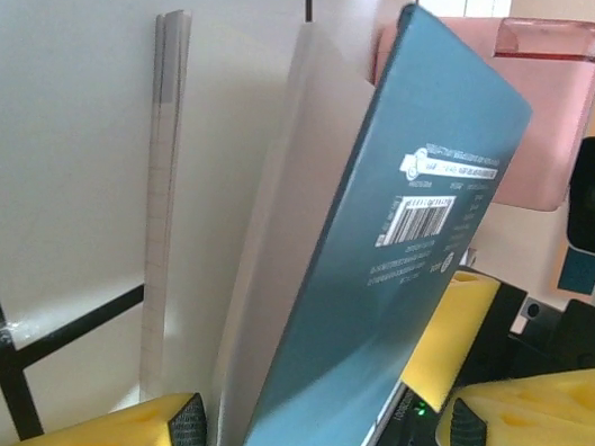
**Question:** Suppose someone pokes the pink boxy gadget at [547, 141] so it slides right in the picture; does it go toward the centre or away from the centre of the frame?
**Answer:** away from the centre

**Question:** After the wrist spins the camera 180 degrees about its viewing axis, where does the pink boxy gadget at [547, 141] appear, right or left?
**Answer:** left

